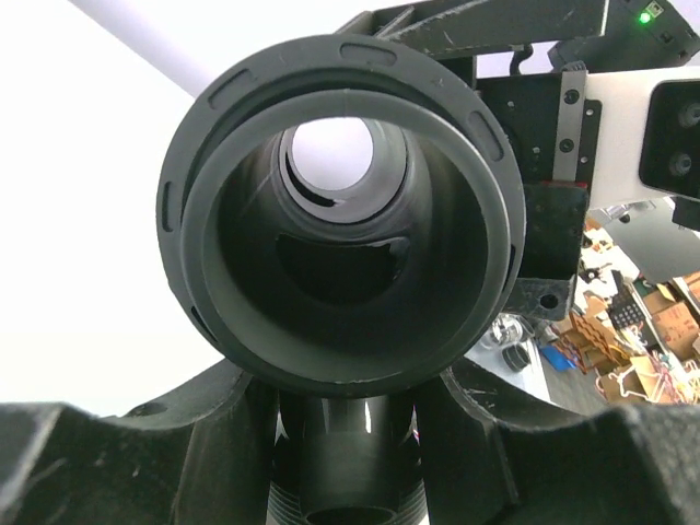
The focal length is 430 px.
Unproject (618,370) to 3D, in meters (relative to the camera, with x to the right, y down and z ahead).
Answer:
(2.039, 0.786, 3.296)

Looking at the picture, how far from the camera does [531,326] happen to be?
1.03 m

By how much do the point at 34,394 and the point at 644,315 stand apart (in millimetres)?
4180

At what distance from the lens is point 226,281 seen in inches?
3.49

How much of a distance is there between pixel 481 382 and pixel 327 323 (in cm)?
3.8

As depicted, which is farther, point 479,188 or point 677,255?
point 677,255

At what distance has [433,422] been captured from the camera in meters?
0.09

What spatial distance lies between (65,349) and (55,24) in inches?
20.61

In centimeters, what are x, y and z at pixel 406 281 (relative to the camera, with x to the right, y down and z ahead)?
(1.3, 0.3, 10.9)

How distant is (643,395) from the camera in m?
3.14

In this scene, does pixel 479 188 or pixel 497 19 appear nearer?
pixel 479 188

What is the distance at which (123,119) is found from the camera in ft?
1.95

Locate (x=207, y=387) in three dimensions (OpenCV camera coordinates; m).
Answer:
(-0.030, 0.025, 0.089)

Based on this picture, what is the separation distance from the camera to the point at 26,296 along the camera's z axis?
0.38 m

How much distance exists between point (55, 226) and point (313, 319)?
1.472 ft

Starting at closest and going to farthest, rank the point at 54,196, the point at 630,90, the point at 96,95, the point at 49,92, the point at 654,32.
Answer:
1. the point at 630,90
2. the point at 654,32
3. the point at 54,196
4. the point at 49,92
5. the point at 96,95

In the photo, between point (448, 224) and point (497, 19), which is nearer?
point (448, 224)

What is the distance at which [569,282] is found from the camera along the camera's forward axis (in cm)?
18.9

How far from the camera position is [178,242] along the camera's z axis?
0.08 meters

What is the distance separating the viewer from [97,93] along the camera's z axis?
593mm

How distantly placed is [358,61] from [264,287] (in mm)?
55

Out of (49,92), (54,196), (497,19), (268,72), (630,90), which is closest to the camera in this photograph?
(268,72)

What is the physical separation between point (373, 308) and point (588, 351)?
3682 millimetres
